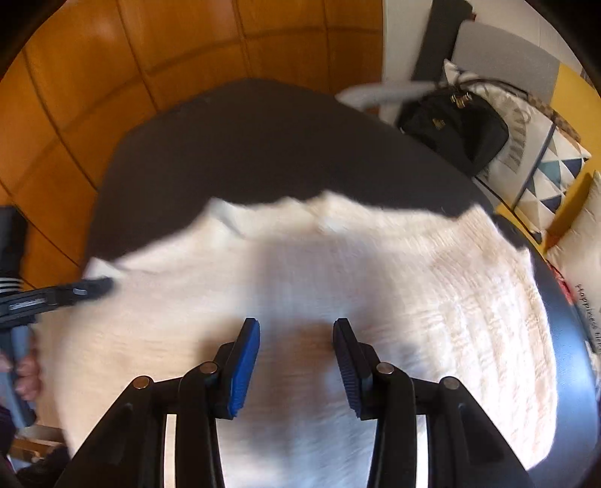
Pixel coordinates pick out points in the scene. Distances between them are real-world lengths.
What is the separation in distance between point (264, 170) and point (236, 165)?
5.2cm

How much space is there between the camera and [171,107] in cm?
59.7

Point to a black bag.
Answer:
(451,124)

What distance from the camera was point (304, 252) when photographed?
0.189 meters

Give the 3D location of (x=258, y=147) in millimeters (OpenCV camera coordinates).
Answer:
(-64, -181, 341)

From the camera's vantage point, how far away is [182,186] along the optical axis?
315mm

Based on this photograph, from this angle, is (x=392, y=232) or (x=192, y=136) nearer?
(x=392, y=232)

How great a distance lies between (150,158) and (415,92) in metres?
0.729

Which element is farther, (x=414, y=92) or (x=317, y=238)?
(x=414, y=92)

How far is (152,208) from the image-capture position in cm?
29.9

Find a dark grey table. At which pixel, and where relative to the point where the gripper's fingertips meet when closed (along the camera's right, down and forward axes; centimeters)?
(244, 143), offset (-9.3, -23.6, 22.8)

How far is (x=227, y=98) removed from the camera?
53.6 centimetres

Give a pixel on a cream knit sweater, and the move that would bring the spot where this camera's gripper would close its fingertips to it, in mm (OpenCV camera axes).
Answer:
[338,270], offset (30, -28, 45)

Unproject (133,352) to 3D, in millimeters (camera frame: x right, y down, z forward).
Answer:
(-123, 70, 132)

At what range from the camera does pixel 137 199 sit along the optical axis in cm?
32.3

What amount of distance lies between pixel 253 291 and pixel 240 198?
152 mm

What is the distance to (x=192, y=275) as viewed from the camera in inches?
7.06

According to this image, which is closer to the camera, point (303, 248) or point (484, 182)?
point (303, 248)

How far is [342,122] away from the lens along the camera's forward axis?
14.20 inches

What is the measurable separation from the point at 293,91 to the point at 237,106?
0.499 ft
